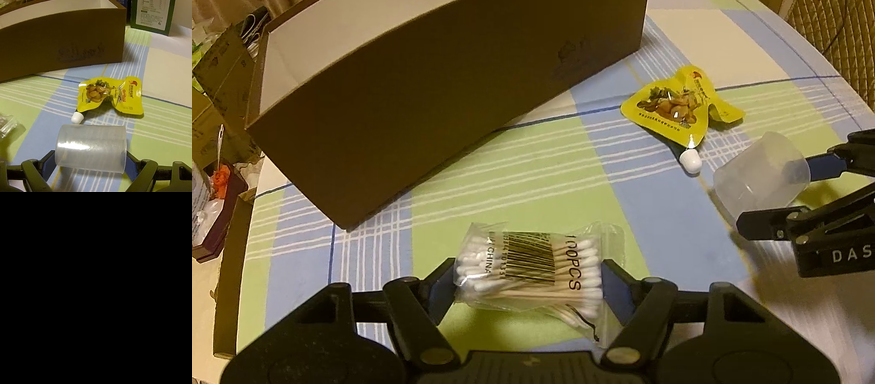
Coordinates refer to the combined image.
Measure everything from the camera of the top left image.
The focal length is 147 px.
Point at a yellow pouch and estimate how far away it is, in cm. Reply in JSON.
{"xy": [109, 96], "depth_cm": 20.4}
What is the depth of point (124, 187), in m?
0.152
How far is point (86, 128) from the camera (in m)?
0.137
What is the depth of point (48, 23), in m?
0.190
